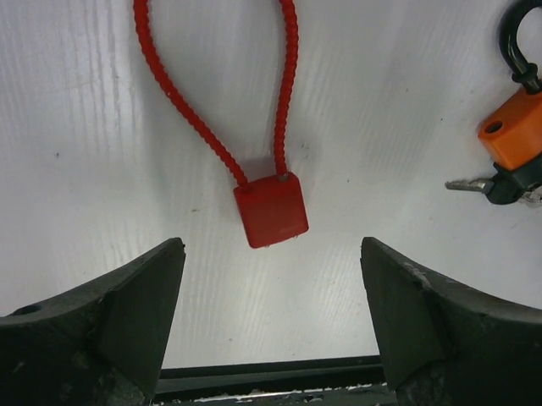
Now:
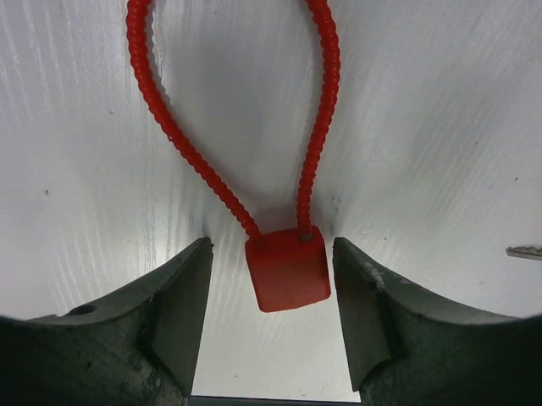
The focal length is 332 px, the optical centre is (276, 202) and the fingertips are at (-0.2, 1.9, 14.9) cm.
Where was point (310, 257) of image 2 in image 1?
[290, 195]
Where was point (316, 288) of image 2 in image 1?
[296, 222]
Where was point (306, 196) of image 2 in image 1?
[281, 142]
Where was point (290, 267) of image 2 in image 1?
[273, 203]
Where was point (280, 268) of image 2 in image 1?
[266, 205]
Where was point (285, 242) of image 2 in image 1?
[268, 183]
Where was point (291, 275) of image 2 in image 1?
[275, 211]
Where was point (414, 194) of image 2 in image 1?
[366, 138]
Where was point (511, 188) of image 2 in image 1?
[439, 127]
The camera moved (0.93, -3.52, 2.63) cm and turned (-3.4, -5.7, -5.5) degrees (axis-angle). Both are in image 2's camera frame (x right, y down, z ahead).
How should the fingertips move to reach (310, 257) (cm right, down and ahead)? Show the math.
Match in image 1: (290, 195)
Lens distortion: small
With the camera's turn undone = (290, 195) rotated by (3.4, 5.7, 5.5) degrees = (325, 178)
Parallax in y = 178 − 257 = -79 px
Pixels from centre = 178 − 202 = -24 px
Depth = (focal length × move down − pixels from centre × move ahead) / parallax = (332 × (-3.52) − (-24) × 2.63) / (-79) = (-1168.64 − (-63.12)) / (-79) = -1105.52 / (-79) = 14.0 cm
Right of the camera = (x − centre x) × depth / focal length = (310 − 276) × 14.0 / 332 = 1.4 cm
Down from the camera = (y − centre y) × depth / focal length = (257 − 202) × 14.0 / 332 = 2.3 cm
From the fingertips = (right, down, depth) − fingertips = (1.4, 2.3, 14.0) − (-0.2, 1.9, 14.9) = (1.6, 0.4, -0.9) cm
Between the fingers? yes
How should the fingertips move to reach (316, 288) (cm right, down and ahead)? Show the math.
Match in image 1: (296, 222)
Lens distortion: small
With the camera's turn undone = (296, 222) rotated by (3.4, 5.7, 5.5) degrees = (328, 206)
Parallax in y = 206 − 288 = -82 px
Pixels from centre = 206 − 202 = 4 px
Depth = (focal length × move down − pixels from centre × move ahead) / parallax = (332 × (-3.52) − 4 × 2.63) / (-82) = (-1168.64 − 10.52) / (-82) = -1179.16 / (-82) = 14.4 cm
Right of the camera = (x − centre x) × depth / focal length = (316 − 276) × 14.4 / 332 = 1.7 cm
Down from the camera = (y − centre y) × depth / focal length = (288 − 202) × 14.4 / 332 = 3.7 cm
From the fingertips = (right, down, depth) − fingertips = (1.7, 3.7, 14.4) − (-0.2, 1.9, 14.9) = (1.9, 1.8, -0.5) cm
Between the fingers? yes
